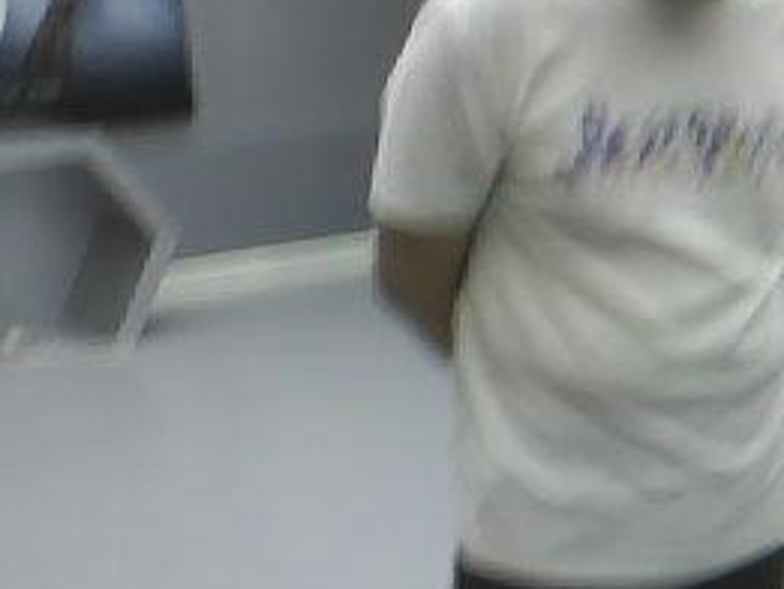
Prompt: how long is the sleeve at (x=443, y=136)
Report lengths in m.
Response: ~0.20 meters.

Prompt: What's the distance from my viewpoint to the sleeve at (x=443, y=136) in m?
Response: ~1.36 meters.

Prompt: what is distance of the T-shirt to the camera
Report lengths in m.
Response: ~1.35 meters.

